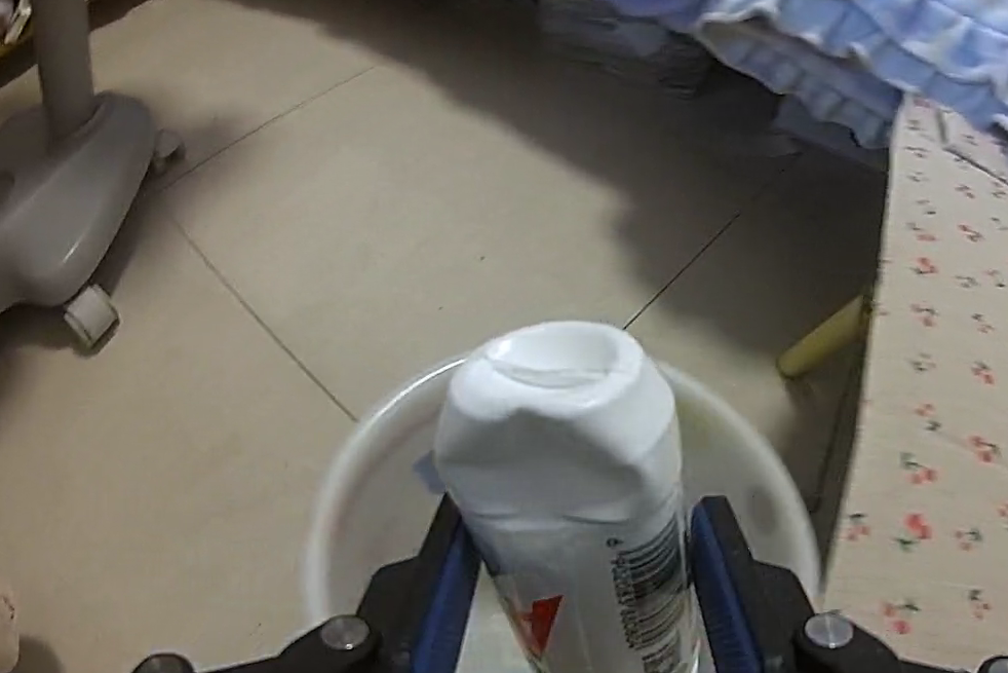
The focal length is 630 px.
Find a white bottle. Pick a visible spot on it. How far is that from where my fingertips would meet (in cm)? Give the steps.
Where the fingertips would meet: at (584, 521), depth ≈ 13.1 cm
White bottle: at (555, 453), depth ≈ 9.1 cm
Ahead = object depth − fingertip depth = 9.1 − 13.1 = -4.0 cm
Right of the fingertips ≈ -0.4 cm
Down from the fingertips ≈ -2.1 cm
Distance = √(ahead² + right² + down²) = √((-4.0)² + (-0.4)² + (-2.1)²) = 4.5 cm
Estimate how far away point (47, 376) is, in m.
0.512
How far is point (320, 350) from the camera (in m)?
0.585
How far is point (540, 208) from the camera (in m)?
0.731
